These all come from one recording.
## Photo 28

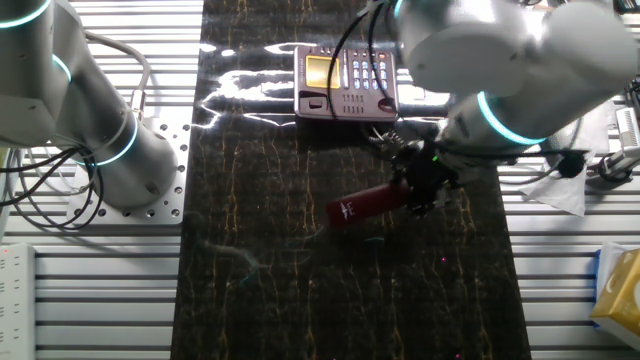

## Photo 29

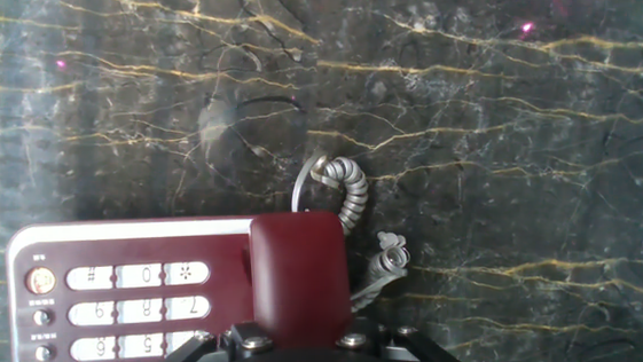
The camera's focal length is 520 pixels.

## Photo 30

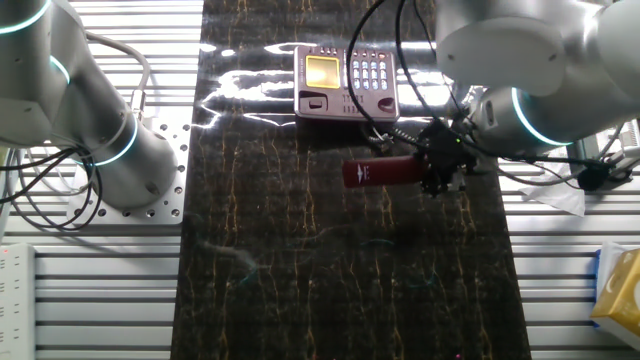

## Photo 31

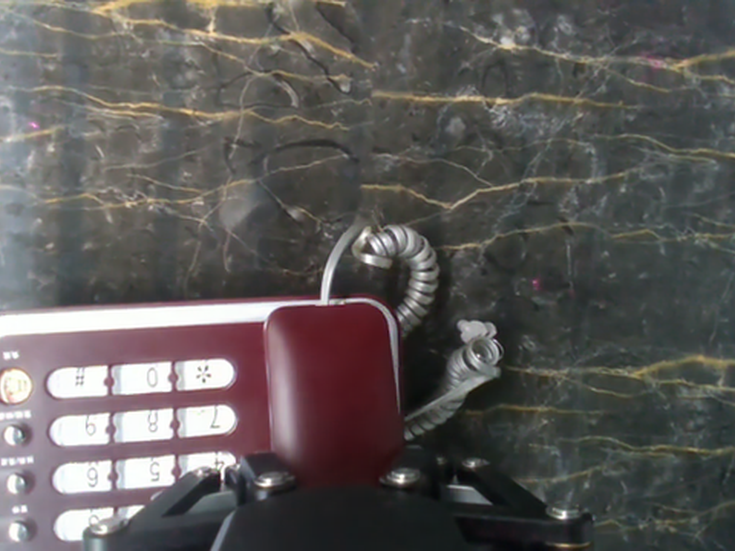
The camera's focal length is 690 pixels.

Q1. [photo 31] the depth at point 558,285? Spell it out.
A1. thirty-three centimetres

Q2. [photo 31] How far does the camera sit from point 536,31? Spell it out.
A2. thirty-one centimetres

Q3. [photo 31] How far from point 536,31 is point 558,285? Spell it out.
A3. eleven centimetres

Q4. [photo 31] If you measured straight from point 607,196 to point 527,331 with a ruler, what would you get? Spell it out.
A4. seven centimetres

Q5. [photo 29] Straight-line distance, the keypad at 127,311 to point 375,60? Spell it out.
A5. nineteen centimetres

